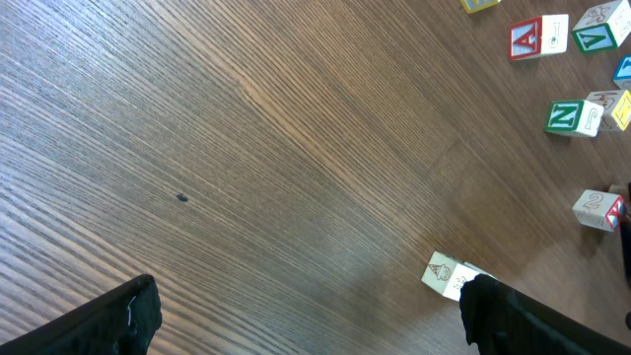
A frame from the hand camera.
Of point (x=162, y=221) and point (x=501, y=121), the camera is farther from point (x=501, y=121).
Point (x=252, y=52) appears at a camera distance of 20.6 cm.
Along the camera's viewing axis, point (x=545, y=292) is 36.1 cm out.
